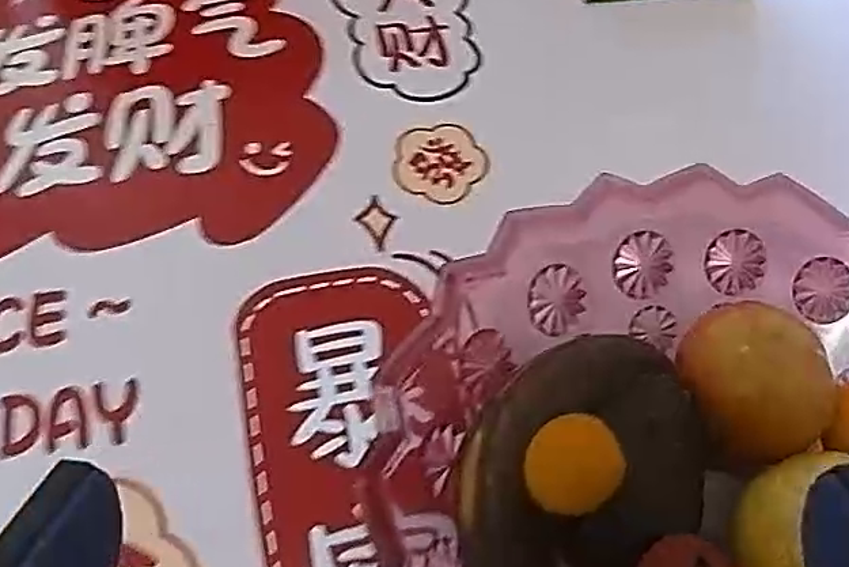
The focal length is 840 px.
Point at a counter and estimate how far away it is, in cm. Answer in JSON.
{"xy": [730, 78], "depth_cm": 49.7}
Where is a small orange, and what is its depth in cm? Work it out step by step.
Pixel: (573, 465)
Edges: (534, 504), (609, 429)
Span in pixels = sqrt((609 - 534)^2 + (504 - 429)^2) = 106 px
Actual span ≈ 3.4 cm
Depth = focal length * actual span / span in pixels = 840 * 3.4 / 106 = 26.9 cm
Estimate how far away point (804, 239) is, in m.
0.346
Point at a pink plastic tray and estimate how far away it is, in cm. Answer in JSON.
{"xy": [743, 214], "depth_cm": 35.0}
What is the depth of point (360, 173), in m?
0.438
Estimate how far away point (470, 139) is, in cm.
45.4
